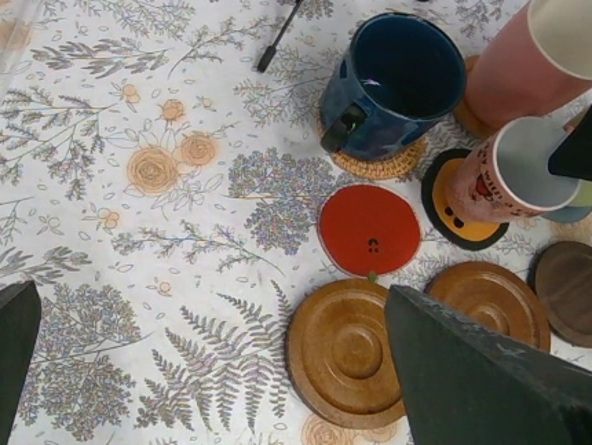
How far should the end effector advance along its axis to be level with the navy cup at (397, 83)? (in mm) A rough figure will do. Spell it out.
three hundred thirty-one millimetres
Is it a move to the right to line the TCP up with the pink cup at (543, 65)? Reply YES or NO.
YES
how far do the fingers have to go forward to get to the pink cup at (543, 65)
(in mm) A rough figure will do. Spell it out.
two hundred eighty-six millimetres
